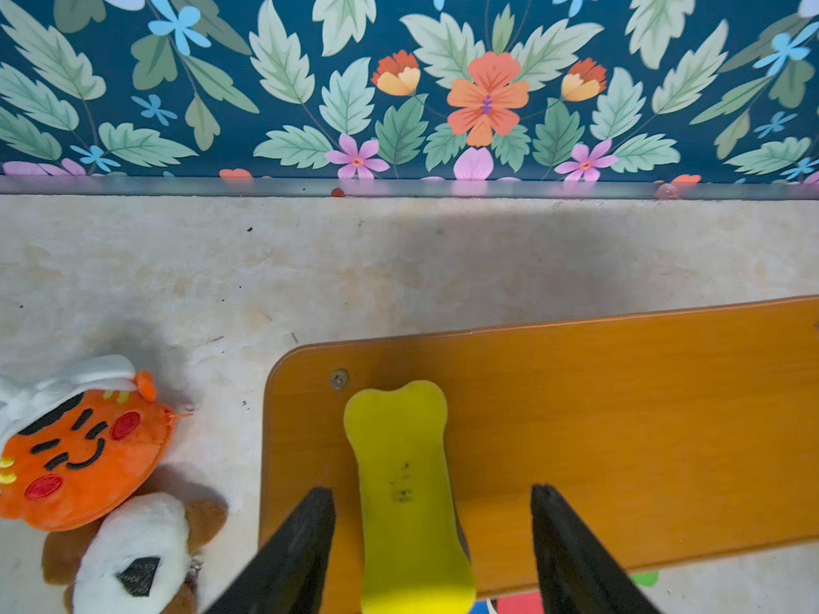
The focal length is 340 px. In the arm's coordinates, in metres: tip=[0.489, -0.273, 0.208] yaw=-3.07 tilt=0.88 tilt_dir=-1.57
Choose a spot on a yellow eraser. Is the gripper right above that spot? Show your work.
Yellow eraser: pixel (417, 566)
Where the gripper would land: (432, 496)
Gap right in the image ~ -0.004 m
Gap up in the image ~ -0.019 m
Image right, in the arm's axes = (cos(yaw), sin(yaw)) = (cos(-3.07), sin(-3.07)) = (-0.997, -0.072)
Image up, in the arm's axes = (-sin(yaw), cos(yaw)) = (0.072, -0.997)
Move = gap right * image right + gap up * image up = -0.004 * (-0.997, -0.072) + (-0.019) * (0.072, -0.997) = (0.003, 0.019) m
Target = tip + move = (0.489, -0.273) + (0.003, 0.019) = (0.492, -0.254) m
Distance to move = sqrt(0.003**2 + 0.019**2) = 0.019 m
Lined up (within 0.02 m)? 0.019 < 0.02, so yes
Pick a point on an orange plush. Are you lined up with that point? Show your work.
Orange plush: pixel (59, 457)
Where the gripper would land: (432, 496)
Gap right in the image ~ -0.218 m
Gap up in the image ~ 0.014 m
Image right, in the arm's axes = (cos(yaw), sin(yaw)) = (cos(-3.07), sin(-3.07)) = (-0.997, -0.072)
Image up, in the arm's axes = (-sin(yaw), cos(yaw)) = (0.072, -0.997)
Move = gap right * image right + gap up * image up = -0.218 * (-0.997, -0.072) + 0.014 * (0.072, -0.997) = (0.218, 0.002) m
Target = tip + move = (0.489, -0.273) + (0.218, 0.002) = (0.707, -0.271) m
Distance to move = sqrt(0.218**2 + 0.002**2) = 0.218 m
Lined up (within 0.02 m)? 0.218 >= 0.02, so no
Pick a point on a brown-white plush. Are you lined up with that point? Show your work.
Brown-white plush: pixel (121, 561)
Where the gripper would land: (432, 496)
Gap right in the image ~ -0.181 m
Gap up in the image ~ -0.042 m
Image right, in the arm's axes = (cos(yaw), sin(yaw)) = (cos(-3.07), sin(-3.07)) = (-0.997, -0.072)
Image up, in the arm's axes = (-sin(yaw), cos(yaw)) = (0.072, -0.997)
Move = gap right * image right + gap up * image up = -0.181 * (-0.997, -0.072) + (-0.042) * (0.072, -0.997) = (0.177, 0.055) m
Target = tip + move = (0.489, -0.273) + (0.177, 0.055) = (0.666, -0.218) m
Distance to move = sqrt(0.177**2 + 0.055**2) = 0.185 m
Lined up (within 0.02 m)? 0.185 >= 0.02, so no
